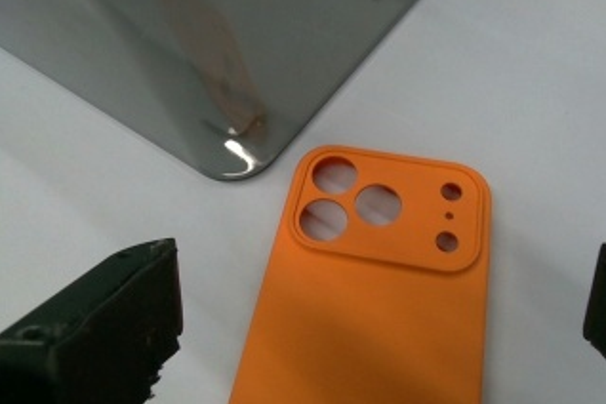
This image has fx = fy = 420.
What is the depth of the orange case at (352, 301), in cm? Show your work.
True size: about 7.4 cm
Endpoints: (259, 296), (485, 310)
Size in pixels = sqrt((485 - 259)^2 + (310 - 296)^2) = 226 px
Distance = focal length * true size / size in pixels = 420 * 7.4 / 226 = 13.8 cm
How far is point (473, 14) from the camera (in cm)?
20.7
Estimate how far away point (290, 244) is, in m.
0.145
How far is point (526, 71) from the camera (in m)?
0.191
